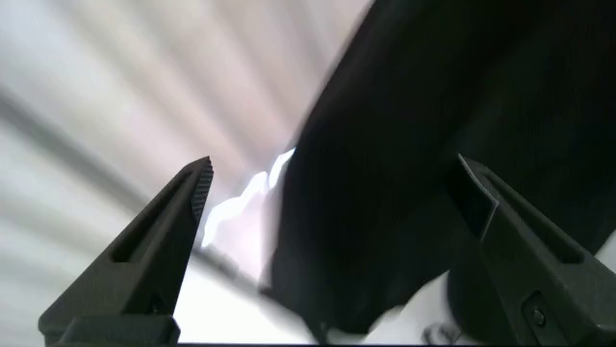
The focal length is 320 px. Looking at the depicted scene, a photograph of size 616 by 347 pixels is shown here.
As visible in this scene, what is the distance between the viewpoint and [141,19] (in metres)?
0.926

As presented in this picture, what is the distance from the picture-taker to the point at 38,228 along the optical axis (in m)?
1.066

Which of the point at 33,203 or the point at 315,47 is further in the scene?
the point at 315,47

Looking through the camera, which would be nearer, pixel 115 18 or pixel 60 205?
pixel 115 18

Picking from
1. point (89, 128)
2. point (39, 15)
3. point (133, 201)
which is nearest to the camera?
point (39, 15)

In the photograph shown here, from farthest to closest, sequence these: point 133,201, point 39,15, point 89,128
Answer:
1. point 133,201
2. point 89,128
3. point 39,15

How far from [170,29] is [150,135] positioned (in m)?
0.376

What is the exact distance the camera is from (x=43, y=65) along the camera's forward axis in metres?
0.863

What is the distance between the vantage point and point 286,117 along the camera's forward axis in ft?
4.640

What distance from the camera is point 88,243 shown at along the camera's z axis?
1.196m

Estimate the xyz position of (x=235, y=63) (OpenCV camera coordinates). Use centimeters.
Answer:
(-26.0, -41.5, 115.8)

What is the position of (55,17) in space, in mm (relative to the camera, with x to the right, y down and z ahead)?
(-664, -418, 822)

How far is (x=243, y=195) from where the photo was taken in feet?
4.957

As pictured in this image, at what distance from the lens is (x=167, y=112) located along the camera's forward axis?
112.4cm

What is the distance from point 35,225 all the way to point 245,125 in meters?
0.815

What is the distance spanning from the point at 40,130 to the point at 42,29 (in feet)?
0.966

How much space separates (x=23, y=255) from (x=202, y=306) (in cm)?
64.1

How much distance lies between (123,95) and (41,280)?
76.6cm

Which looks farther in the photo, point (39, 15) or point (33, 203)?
point (33, 203)

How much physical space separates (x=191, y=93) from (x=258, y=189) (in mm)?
566

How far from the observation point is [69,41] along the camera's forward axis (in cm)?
86.6

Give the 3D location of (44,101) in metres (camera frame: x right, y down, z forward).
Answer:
(-0.763, -0.215, 0.906)

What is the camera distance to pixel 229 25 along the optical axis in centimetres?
107.3
